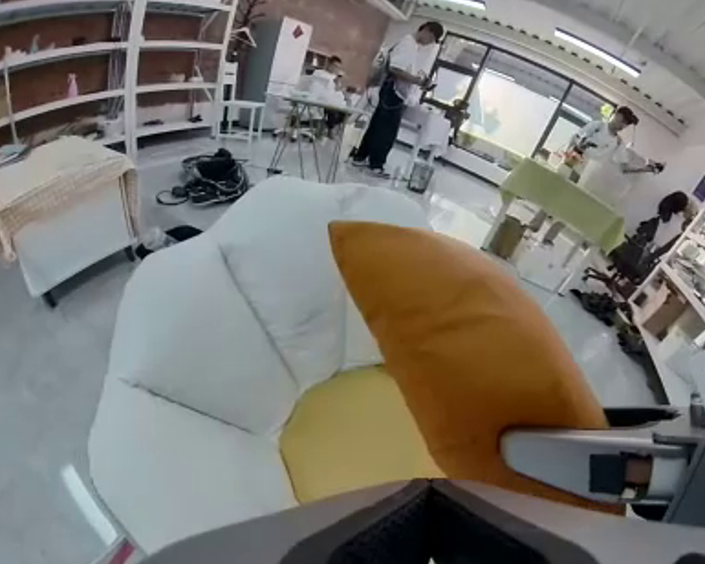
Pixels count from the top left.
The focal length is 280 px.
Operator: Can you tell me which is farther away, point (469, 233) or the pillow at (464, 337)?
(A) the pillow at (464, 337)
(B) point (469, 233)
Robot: B
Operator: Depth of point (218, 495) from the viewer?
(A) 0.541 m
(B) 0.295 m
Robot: B
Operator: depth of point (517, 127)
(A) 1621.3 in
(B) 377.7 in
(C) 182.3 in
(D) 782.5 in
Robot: C
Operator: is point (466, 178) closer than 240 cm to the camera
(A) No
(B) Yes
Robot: A
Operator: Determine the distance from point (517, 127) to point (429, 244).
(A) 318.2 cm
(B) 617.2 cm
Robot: B
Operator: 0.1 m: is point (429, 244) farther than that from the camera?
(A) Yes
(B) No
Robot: A
